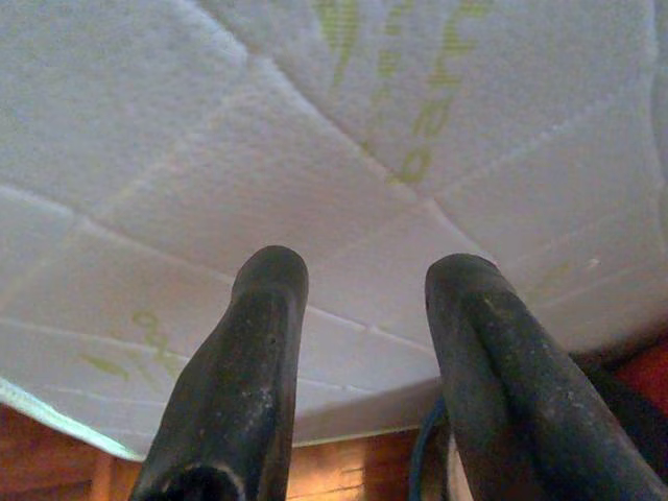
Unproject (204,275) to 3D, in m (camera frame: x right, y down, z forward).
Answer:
(-0.070, 0.010, 0.225)

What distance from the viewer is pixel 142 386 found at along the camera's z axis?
1.161 feet

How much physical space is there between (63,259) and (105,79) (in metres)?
0.10

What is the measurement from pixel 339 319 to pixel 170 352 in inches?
4.87

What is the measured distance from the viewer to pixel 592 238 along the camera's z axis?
26.6 cm

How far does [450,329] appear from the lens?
0.270 ft

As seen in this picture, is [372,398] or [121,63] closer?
[121,63]

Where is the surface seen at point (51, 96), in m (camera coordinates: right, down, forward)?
(-0.088, -0.050, 0.130)

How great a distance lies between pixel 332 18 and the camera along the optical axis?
4.88 inches

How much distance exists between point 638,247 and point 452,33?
240 mm

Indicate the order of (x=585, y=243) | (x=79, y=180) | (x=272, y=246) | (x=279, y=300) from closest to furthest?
(x=279, y=300), (x=272, y=246), (x=79, y=180), (x=585, y=243)

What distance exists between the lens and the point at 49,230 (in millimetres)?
179

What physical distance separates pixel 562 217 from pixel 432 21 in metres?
0.15

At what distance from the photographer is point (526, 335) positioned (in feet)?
0.21

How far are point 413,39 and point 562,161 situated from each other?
0.10 meters

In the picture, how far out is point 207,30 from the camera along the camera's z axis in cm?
12.1

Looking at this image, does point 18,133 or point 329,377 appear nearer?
point 18,133

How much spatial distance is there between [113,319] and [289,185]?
0.492 feet

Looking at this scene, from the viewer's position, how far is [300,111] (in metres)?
0.15

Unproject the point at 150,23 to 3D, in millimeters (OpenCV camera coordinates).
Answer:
(-51, -65, 116)

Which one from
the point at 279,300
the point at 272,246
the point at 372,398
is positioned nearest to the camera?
the point at 279,300

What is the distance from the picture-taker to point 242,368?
0.199ft

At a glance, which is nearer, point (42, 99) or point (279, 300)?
point (279, 300)
